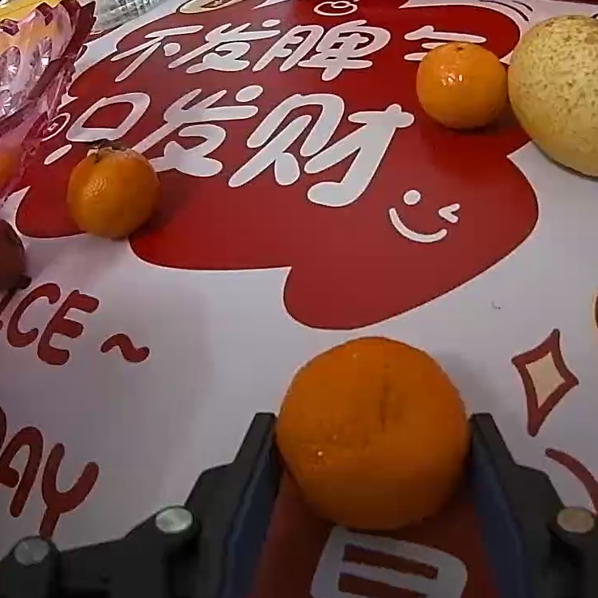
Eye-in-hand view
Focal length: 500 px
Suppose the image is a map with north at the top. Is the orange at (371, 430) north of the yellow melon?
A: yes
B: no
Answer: B
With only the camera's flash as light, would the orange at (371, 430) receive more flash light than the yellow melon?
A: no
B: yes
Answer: B
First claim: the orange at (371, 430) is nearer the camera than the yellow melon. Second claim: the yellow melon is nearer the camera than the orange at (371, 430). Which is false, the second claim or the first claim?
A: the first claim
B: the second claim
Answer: B
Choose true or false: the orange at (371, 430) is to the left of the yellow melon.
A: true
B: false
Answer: A
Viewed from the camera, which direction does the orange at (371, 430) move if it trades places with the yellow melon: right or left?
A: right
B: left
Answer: A
